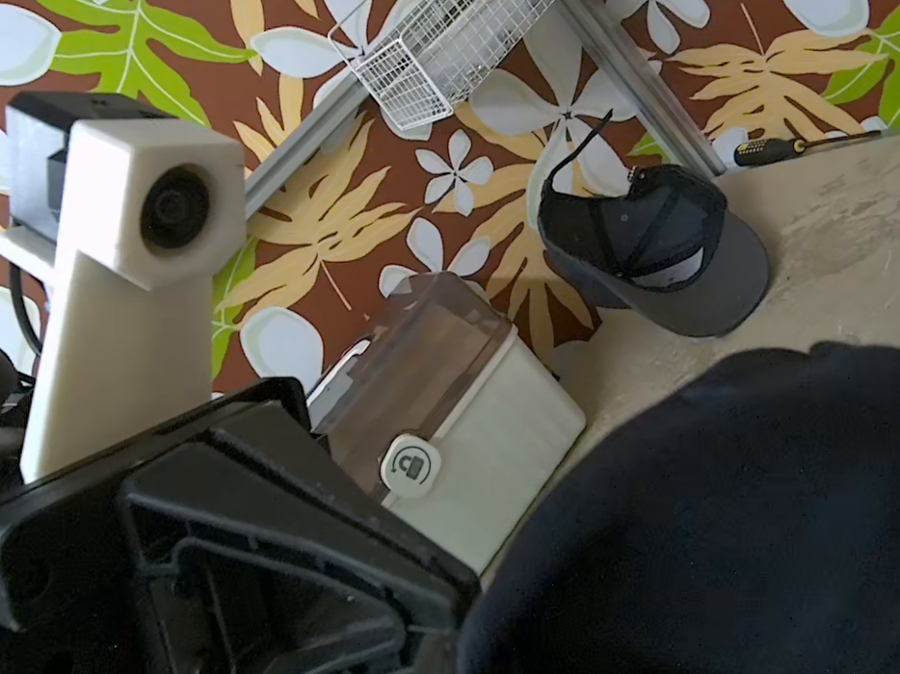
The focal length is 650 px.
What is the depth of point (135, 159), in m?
0.133
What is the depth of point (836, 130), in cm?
72.9
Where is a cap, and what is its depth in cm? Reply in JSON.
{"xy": [661, 248], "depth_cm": 78.1}
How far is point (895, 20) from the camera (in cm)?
59.3
